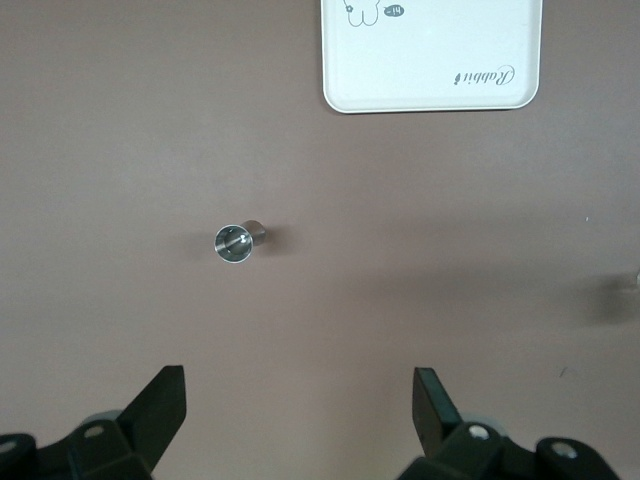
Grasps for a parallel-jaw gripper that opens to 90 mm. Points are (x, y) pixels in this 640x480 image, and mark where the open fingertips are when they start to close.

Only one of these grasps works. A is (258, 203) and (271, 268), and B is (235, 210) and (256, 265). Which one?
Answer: B

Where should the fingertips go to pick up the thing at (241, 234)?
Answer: [[224, 218], [251, 263]]

